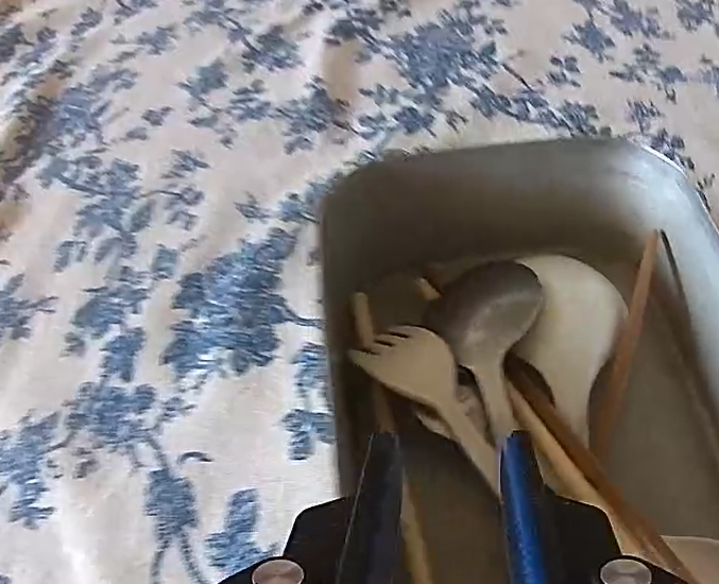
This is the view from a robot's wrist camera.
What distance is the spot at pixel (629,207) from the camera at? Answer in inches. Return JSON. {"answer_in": 8.7}
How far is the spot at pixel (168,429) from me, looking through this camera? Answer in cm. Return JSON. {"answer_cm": 22.1}
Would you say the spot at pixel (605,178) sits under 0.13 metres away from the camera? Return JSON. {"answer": false}
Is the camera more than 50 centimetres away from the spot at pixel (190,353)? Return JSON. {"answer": false}
